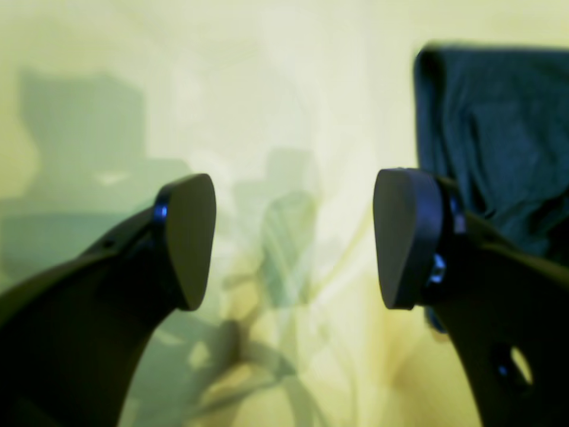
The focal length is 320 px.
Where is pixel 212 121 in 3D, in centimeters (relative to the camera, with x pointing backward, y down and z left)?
(-15.2, -4.3, 3.3)

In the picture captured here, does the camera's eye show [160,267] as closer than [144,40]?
Yes

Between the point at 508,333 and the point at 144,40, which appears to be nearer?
the point at 508,333

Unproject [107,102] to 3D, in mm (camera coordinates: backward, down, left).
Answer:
(-142, -47, 76)

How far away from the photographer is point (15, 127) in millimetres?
134

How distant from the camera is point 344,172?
167 mm

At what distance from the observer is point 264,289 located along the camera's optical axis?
15.9 cm

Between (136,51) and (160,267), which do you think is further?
(136,51)

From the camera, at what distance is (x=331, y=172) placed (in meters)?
0.166

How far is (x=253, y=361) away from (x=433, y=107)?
0.542 feet

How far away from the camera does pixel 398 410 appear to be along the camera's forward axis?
0.178 meters

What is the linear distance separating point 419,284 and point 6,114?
6.51 inches

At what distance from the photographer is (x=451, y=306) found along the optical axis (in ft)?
0.261

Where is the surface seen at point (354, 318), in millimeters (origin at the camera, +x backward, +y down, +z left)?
(-170, 56, -38)

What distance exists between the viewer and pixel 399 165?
0.174 metres

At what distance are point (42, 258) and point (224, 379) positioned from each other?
0.095 m

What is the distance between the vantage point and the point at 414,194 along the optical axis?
0.254 feet

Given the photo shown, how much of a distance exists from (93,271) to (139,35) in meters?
0.123

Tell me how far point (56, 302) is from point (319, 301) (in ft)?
0.412

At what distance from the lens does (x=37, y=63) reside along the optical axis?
0.447ft

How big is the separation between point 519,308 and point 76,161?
6.29 inches
